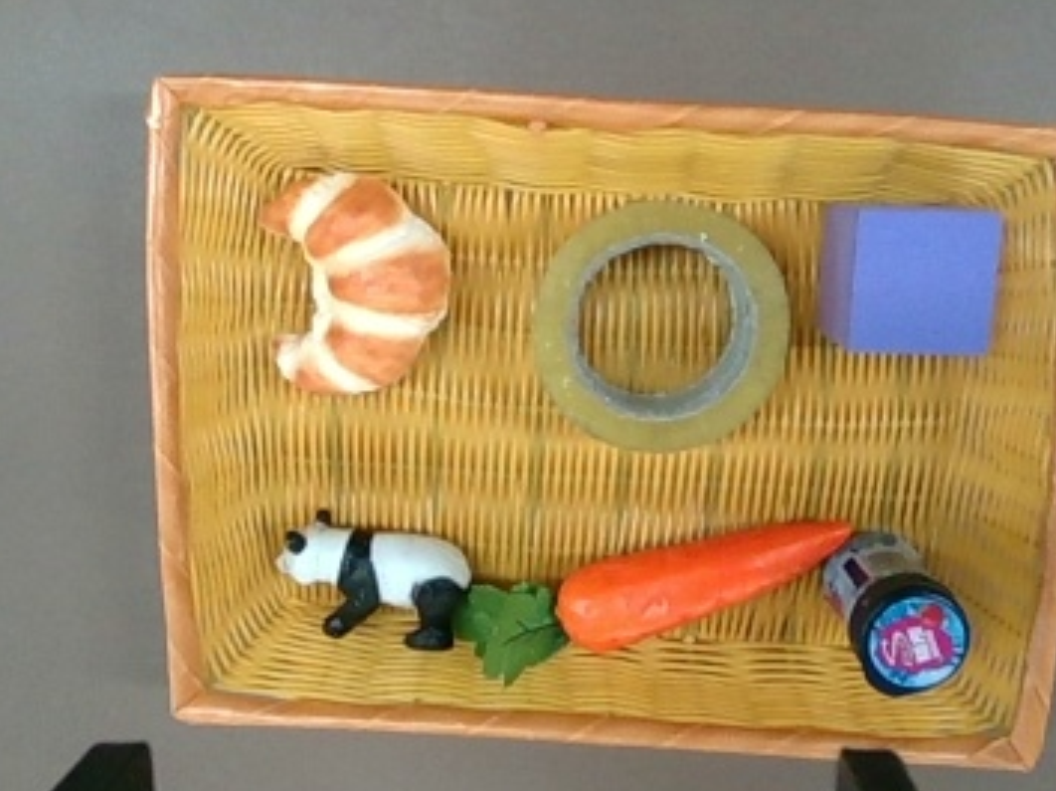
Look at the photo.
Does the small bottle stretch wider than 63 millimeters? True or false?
False
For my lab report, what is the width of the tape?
Close to 109 millimeters.
